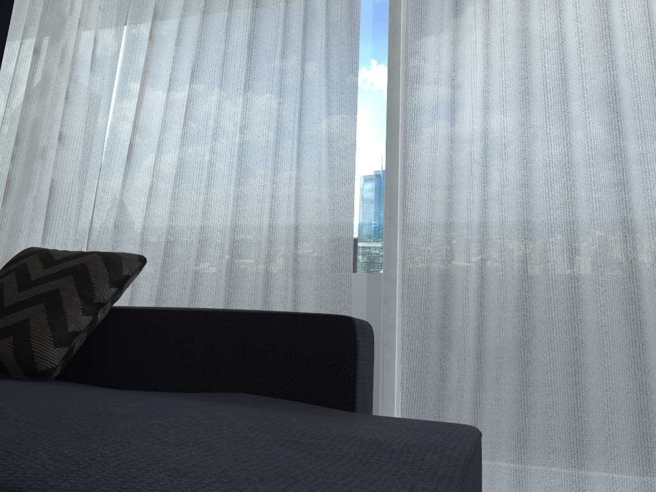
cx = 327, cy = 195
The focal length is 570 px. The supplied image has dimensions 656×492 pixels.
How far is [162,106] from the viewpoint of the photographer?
2.43m

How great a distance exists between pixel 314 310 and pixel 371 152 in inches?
25.1

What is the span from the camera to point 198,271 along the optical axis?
2.10m

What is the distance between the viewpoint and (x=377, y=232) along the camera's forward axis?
81.4 inches

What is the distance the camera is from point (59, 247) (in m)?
2.34

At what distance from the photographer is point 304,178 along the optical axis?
2059 millimetres

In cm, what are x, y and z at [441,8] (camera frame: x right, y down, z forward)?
(42, -70, 212)

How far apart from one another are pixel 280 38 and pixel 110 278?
4.33ft

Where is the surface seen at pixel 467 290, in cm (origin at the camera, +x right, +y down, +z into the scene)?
(44, 30, 179)

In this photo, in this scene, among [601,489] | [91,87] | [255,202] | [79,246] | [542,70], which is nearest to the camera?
[601,489]

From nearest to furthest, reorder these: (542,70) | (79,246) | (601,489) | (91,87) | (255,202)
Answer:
1. (601,489)
2. (542,70)
3. (255,202)
4. (79,246)
5. (91,87)

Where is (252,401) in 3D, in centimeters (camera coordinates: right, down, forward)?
(-14, 38, 103)

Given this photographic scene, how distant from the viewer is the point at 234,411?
847mm

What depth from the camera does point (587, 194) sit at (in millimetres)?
1775

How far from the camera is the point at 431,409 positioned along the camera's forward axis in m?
1.69

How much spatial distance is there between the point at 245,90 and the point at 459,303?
1152 millimetres

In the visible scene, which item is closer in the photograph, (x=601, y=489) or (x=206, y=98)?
(x=601, y=489)

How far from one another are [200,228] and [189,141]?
37 cm

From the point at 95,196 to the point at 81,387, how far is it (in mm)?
1445

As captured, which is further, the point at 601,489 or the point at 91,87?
the point at 91,87

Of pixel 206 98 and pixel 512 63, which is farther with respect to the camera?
pixel 206 98

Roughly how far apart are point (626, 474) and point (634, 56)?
4.16ft

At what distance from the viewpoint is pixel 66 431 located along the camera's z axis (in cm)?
60
